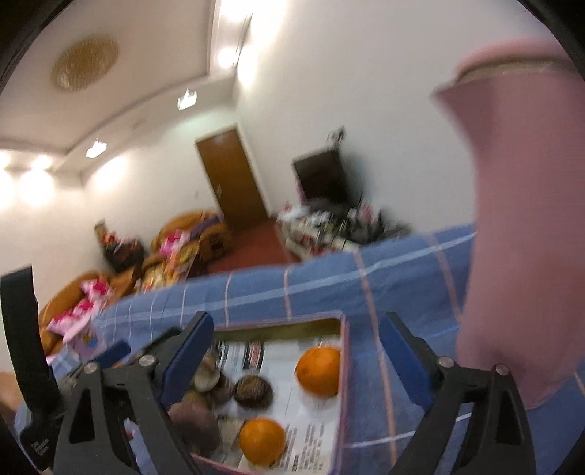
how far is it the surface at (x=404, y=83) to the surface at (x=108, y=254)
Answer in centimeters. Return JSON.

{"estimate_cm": 459.2}

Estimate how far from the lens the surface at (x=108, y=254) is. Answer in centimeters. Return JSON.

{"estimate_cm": 302.3}

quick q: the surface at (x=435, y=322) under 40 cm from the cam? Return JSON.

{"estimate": true}

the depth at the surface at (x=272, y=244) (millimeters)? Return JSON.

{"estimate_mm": 3166}

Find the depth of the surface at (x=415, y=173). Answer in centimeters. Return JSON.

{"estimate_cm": 97.8}

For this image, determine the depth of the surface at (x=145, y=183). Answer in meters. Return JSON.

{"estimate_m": 3.468}

